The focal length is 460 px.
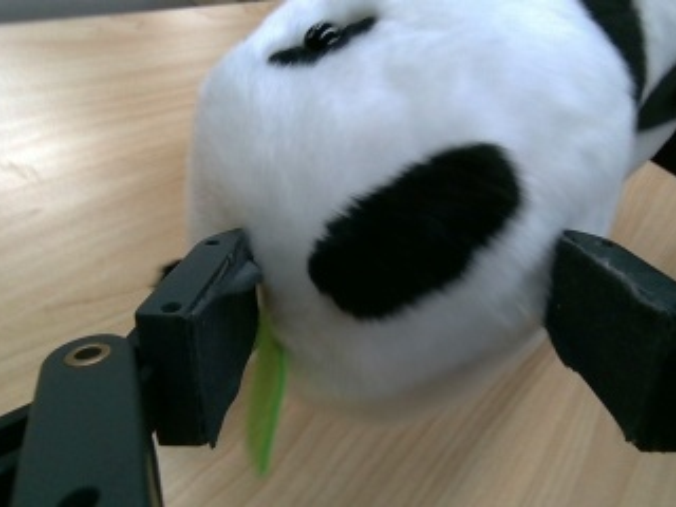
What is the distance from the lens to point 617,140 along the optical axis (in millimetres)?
119

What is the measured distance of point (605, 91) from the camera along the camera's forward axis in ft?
0.386

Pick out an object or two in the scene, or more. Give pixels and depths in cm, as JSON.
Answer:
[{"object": "green leaf", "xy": [267, 398], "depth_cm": 14.1}]

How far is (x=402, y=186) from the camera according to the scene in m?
0.095

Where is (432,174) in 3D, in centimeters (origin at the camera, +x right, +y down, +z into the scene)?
(2.0, -1.6, 9.4)

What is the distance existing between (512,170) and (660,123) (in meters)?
0.130

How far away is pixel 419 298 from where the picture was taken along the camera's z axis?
116 mm

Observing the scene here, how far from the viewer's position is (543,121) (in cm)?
11.4

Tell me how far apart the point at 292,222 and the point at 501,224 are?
52 mm

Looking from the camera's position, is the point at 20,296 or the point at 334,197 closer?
the point at 334,197

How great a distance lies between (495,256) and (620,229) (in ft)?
1.084

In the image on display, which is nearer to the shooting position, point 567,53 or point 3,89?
point 567,53

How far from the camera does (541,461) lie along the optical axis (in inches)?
8.22

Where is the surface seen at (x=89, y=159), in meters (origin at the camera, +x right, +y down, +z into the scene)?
(-0.142, -0.054, 0.268)

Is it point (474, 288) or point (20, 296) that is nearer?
point (474, 288)

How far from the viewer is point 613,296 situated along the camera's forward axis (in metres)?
0.078

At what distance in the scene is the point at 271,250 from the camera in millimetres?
119

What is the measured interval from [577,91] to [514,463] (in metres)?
0.165
